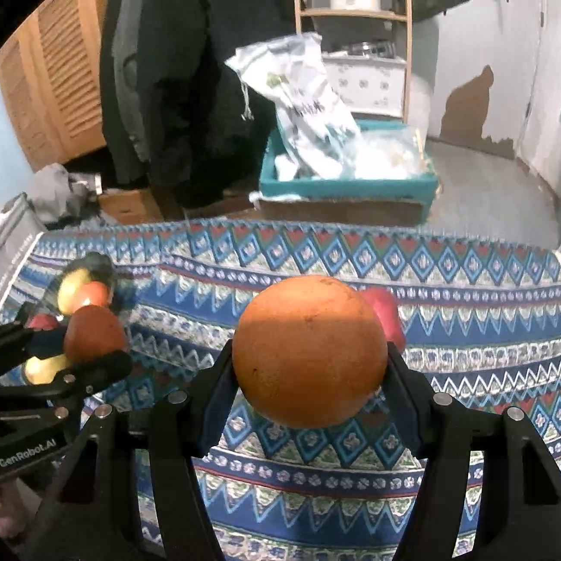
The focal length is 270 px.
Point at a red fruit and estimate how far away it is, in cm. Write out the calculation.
Position in the image: (382, 300)
Edge pixels: (372, 287), (406, 345)
Size in the image = √((406 - 372)² + (345 - 287)²) = 67 px
True size ≈ 5.9 cm
Distance from the camera = focal length × true size / size in the image = 270 × 5.9 / 67 = 23.8 cm
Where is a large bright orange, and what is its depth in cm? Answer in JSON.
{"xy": [310, 351], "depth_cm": 8.2}
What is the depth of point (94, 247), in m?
0.371
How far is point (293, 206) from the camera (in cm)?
50.0
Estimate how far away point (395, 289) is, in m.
0.295
